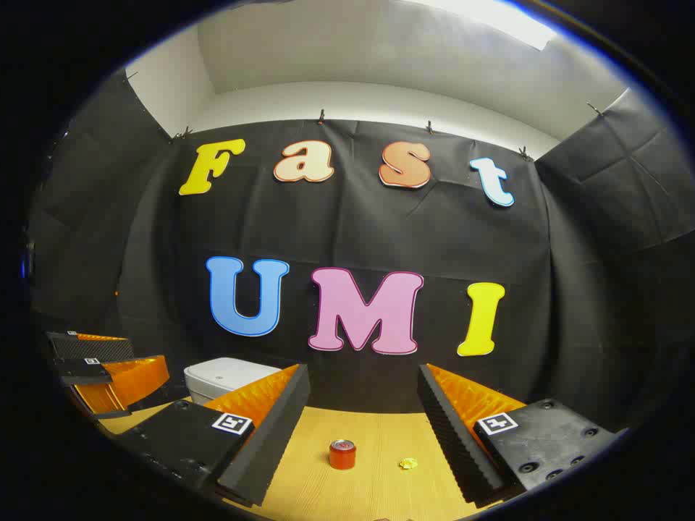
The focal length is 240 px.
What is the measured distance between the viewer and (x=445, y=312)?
691mm

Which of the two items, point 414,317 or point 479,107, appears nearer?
point 414,317

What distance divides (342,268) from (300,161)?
1.687ft

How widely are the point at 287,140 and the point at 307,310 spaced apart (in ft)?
2.56

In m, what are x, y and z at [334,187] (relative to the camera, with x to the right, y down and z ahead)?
(-0.050, -0.302, 0.801)

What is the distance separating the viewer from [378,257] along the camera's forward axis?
73.3 cm

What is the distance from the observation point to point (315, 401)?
70.3 cm

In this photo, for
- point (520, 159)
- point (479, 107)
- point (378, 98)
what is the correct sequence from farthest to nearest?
point (479, 107), point (378, 98), point (520, 159)

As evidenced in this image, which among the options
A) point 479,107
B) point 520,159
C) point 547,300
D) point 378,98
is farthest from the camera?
point 479,107

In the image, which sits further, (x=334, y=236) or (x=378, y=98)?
(x=378, y=98)

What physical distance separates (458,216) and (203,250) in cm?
94.8

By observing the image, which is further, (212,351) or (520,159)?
(520,159)

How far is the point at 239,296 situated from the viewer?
0.73 metres

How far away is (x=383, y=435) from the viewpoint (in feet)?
1.74

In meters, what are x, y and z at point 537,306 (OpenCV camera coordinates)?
(0.758, 0.204, 0.677)

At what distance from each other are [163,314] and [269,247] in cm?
53.8

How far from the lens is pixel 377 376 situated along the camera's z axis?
0.69m

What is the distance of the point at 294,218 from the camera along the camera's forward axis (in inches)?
30.60

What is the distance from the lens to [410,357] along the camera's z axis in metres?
0.68

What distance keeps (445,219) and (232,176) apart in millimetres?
833

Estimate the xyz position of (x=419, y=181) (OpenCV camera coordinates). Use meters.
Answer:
(0.268, -0.340, 0.795)

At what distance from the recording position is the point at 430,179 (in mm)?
798

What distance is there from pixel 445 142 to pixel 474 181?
0.26m
